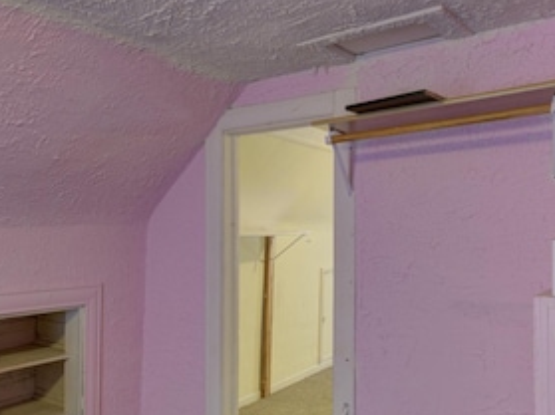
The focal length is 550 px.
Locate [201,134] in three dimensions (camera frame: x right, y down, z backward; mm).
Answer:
(-380, -351, -2670)

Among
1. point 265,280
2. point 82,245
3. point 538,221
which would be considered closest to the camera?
point 538,221

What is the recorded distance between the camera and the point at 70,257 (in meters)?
2.49

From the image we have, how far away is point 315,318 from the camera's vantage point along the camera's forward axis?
15.9 ft

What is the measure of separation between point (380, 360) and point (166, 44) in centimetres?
146

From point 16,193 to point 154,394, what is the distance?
53.0 inches

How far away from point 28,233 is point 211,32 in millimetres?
1185

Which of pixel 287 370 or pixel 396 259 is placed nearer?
pixel 396 259

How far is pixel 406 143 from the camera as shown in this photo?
225cm

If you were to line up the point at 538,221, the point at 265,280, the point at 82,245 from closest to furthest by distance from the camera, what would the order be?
the point at 538,221, the point at 82,245, the point at 265,280

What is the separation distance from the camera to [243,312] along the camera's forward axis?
3.89m

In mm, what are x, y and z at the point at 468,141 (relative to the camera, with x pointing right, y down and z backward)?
(651, -225, -2141)

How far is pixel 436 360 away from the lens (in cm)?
216

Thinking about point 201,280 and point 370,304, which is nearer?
point 370,304

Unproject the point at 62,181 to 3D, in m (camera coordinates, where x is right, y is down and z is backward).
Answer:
(-0.92, -0.11, -2.25)

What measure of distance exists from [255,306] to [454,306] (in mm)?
2065

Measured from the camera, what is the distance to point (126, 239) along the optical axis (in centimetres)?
279

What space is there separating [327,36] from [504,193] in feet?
2.67

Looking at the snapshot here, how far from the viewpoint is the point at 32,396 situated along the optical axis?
2667 mm

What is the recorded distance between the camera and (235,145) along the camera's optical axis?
2.73 meters

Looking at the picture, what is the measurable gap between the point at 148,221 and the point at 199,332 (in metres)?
0.66

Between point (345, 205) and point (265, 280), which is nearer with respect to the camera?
point (345, 205)

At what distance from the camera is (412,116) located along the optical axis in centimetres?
212
